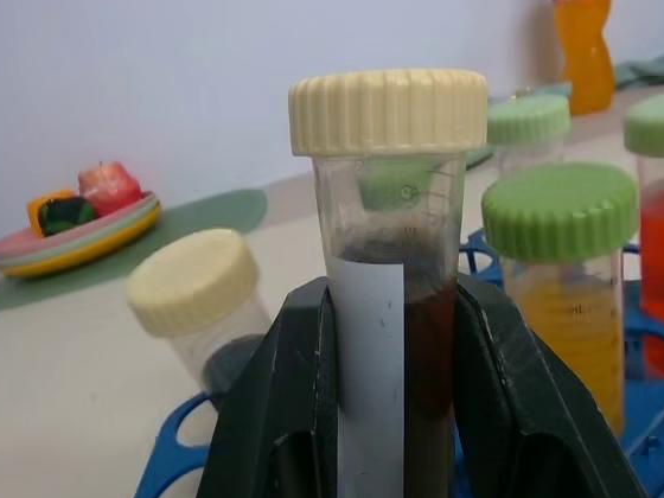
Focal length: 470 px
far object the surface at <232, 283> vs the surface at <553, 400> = surface at <232, 283>
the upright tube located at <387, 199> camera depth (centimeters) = 7.5
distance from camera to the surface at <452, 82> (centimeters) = 6.9
